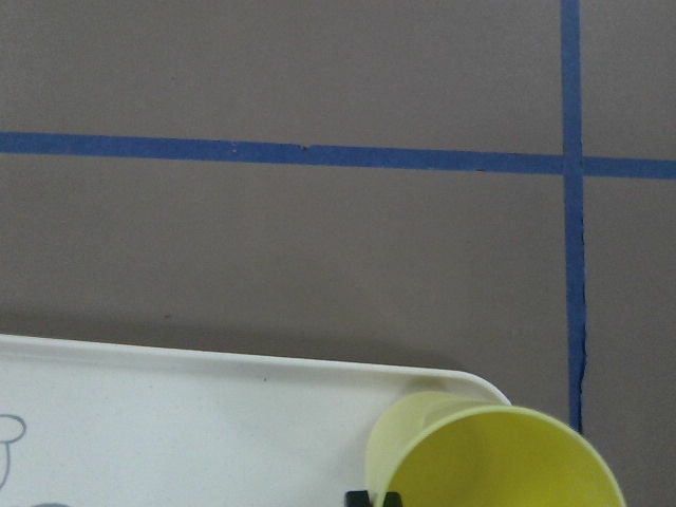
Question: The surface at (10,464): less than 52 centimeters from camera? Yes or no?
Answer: Yes.

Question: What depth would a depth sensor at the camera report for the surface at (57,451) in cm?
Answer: About 21.3 centimeters.

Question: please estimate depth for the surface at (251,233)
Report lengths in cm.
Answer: About 23.0 centimeters.

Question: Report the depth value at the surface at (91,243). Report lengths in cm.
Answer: About 22.4 centimeters.

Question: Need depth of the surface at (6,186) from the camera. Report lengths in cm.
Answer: About 22.2 centimeters.

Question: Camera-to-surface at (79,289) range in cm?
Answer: About 22.2 centimeters.

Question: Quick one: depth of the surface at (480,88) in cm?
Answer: About 24.5 centimeters.

